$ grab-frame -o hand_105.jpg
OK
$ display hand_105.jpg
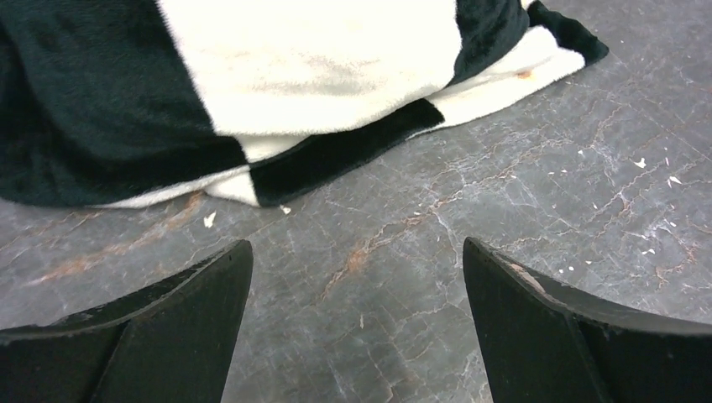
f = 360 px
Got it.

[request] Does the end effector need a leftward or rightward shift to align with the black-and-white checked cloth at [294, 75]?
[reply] Left.
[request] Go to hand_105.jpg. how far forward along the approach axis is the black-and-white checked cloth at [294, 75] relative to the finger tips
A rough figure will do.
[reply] 93 millimeters.
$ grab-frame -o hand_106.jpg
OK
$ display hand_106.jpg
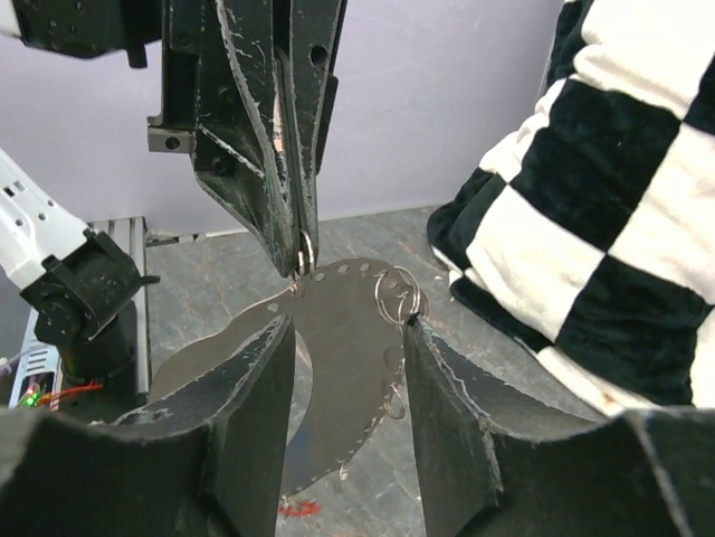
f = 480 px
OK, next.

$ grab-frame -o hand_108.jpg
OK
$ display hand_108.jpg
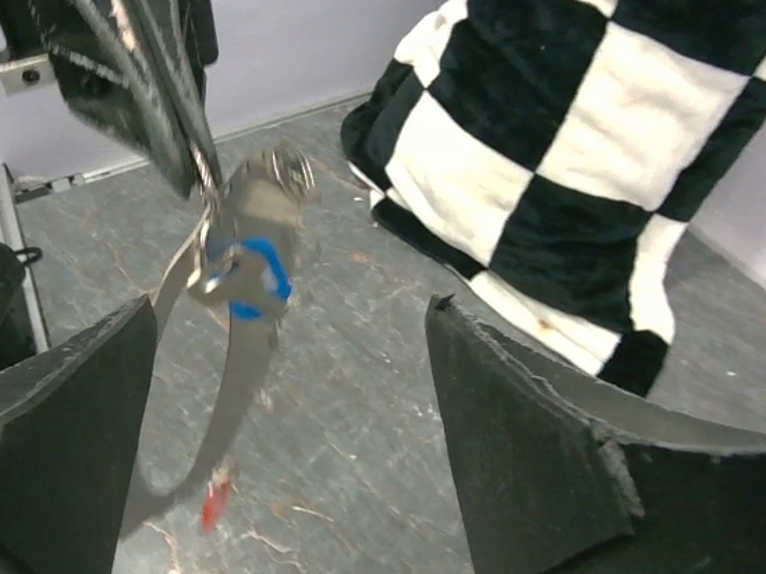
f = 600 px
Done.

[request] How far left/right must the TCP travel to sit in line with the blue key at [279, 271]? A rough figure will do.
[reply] 4 millimeters left.
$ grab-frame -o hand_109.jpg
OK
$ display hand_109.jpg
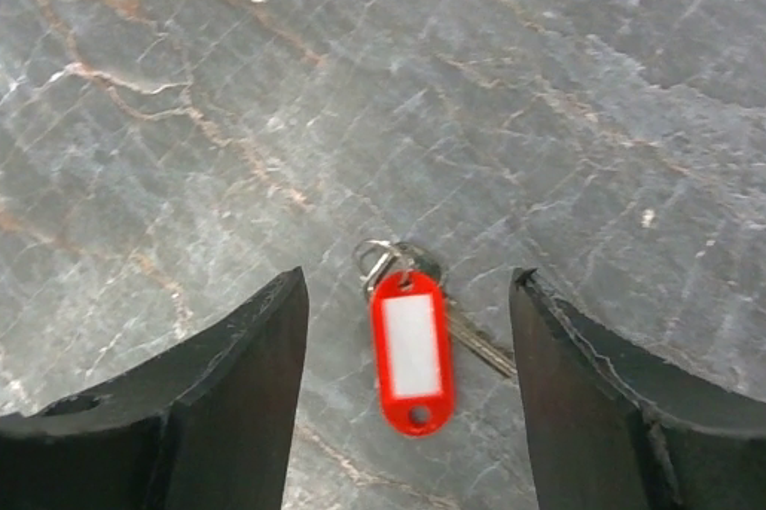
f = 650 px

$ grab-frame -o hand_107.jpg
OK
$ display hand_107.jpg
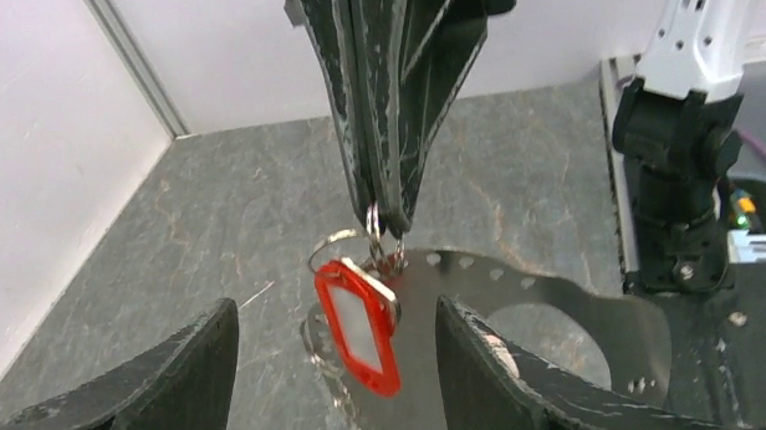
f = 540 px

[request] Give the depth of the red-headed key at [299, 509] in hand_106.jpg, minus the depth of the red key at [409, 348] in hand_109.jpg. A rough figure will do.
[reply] 215 millimeters.
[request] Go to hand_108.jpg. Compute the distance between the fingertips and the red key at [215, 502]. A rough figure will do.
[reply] 401 millimeters.
